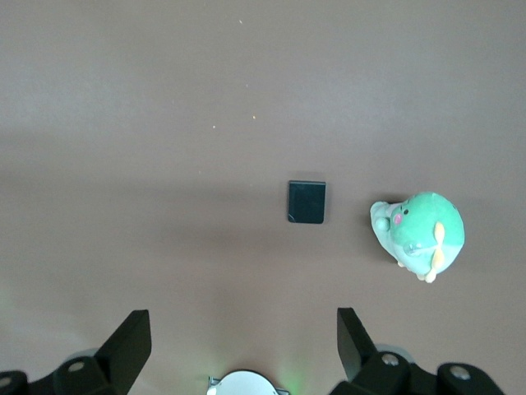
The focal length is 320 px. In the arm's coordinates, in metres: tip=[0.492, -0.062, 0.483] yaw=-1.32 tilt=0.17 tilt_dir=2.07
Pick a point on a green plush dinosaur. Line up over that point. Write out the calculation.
Green plush dinosaur: at (419, 233)
Where the gripper would land: (296, 191)
Error right in the picture ≈ 0.184 m
Error up in the picture ≈ -0.038 m
Picture right, in the arm's axes = (cos(yaw), sin(yaw)) = (cos(-1.32), sin(-1.32)) = (0.248, -0.969)
Picture up, in the arm's axes = (-sin(yaw), cos(yaw)) = (0.969, 0.248)
Move = error right × picture right + error up × picture up = 0.184 × (0.248, -0.969) + (-0.038) × (0.969, 0.248) = (0.009, -0.188) m
Goal = tip + move = (0.492, -0.062) + (0.009, -0.188) = (0.501, -0.250) m
Length of the move = √(0.009² + (-0.188)²) = 0.188 m
Lined up already (within 0.02 m)? 0.188 ≥ 0.02, so no
